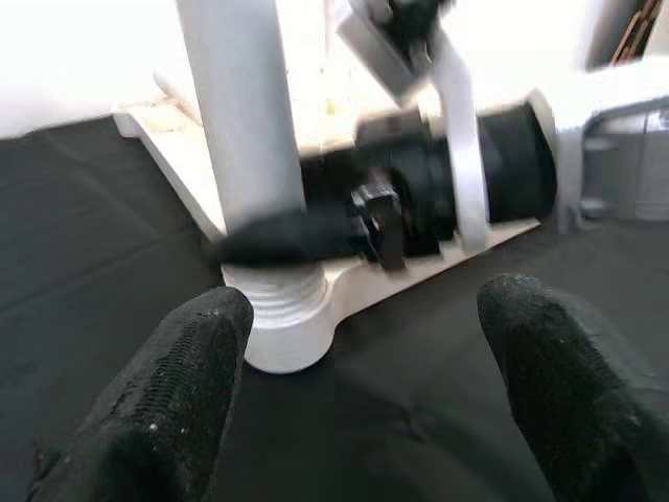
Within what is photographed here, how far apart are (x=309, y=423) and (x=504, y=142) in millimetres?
152

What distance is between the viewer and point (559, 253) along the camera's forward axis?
1.026ft

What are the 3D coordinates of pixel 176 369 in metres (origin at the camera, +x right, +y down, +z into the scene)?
(-0.025, 0.019, 0.067)

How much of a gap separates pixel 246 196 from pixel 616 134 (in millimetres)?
133

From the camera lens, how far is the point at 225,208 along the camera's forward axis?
18.6cm

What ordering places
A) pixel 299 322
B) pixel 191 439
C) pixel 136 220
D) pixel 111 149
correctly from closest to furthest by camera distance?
pixel 191 439, pixel 299 322, pixel 136 220, pixel 111 149

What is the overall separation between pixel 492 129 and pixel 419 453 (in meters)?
0.14

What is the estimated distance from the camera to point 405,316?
0.860 feet

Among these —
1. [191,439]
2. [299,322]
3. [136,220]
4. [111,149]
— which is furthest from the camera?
[111,149]

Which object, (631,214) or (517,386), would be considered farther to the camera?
(631,214)

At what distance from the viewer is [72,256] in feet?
1.03

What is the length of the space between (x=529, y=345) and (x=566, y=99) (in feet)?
0.32

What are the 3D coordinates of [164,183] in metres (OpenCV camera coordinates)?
(-0.163, -0.064, 0.402)

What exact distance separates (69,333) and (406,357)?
199mm

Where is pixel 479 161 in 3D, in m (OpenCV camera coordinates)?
(0.047, -0.030, 0.140)

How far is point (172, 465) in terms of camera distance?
60 millimetres

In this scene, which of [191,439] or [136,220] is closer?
[191,439]

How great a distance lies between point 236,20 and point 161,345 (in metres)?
0.13

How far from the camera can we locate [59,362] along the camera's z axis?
9.25 inches

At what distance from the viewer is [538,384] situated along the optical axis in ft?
0.25

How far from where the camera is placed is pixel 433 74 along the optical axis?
0.445ft

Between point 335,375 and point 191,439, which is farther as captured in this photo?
point 335,375

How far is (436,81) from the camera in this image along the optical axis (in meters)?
0.14
